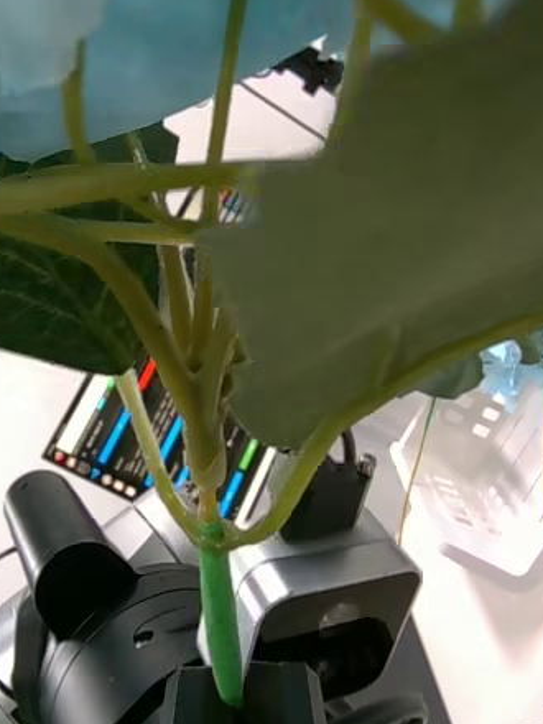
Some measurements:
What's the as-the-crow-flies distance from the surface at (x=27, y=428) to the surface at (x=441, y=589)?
2.038m or so.

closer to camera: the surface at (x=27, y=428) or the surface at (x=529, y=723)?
That would be the surface at (x=529, y=723).

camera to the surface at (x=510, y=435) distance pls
Around 0.825m.

